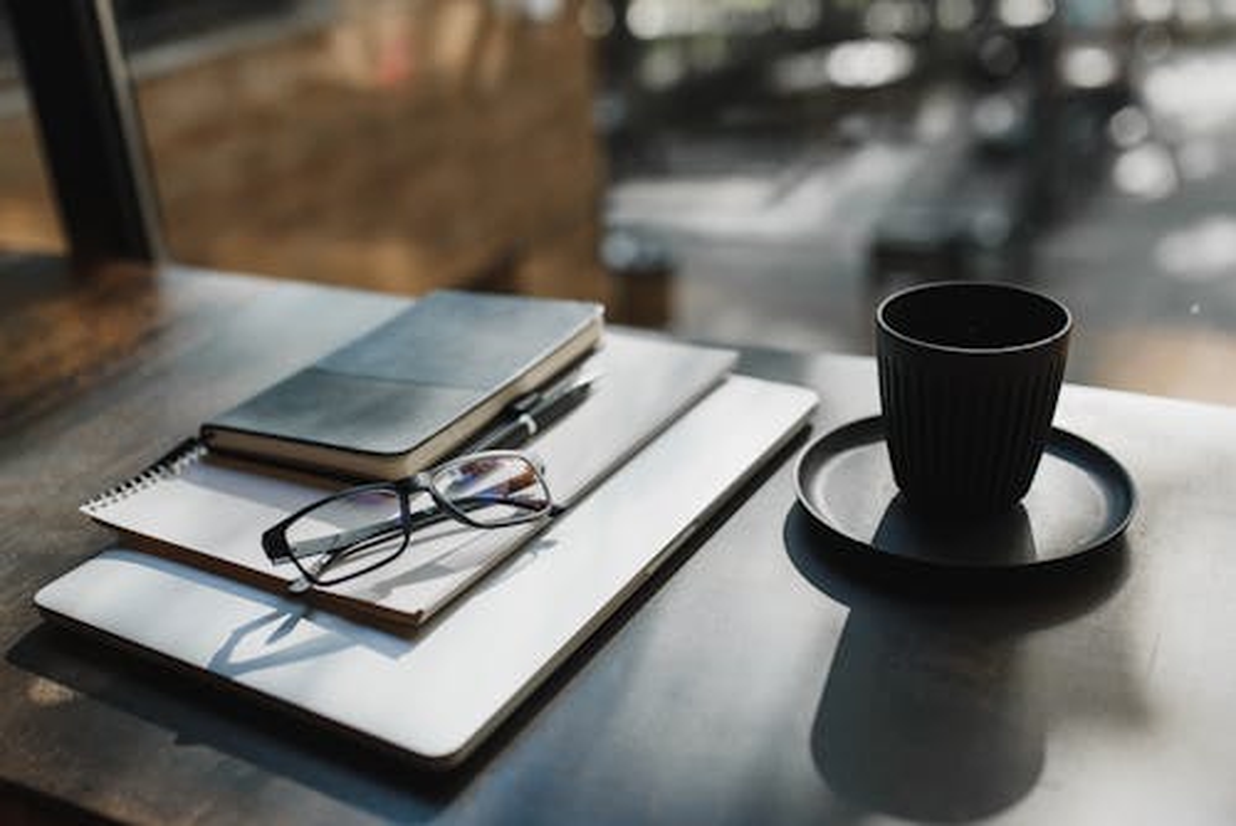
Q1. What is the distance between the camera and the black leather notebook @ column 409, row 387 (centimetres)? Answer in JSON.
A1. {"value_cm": 85.5}

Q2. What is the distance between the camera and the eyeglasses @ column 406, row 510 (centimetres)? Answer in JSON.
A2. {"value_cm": 76.4}

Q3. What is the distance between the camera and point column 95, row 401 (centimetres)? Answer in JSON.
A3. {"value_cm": 99.3}

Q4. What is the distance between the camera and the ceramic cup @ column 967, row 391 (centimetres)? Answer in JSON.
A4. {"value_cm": 73.0}

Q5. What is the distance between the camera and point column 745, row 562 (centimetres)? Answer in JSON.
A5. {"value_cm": 77.2}

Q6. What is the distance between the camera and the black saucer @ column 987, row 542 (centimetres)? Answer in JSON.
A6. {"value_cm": 75.4}

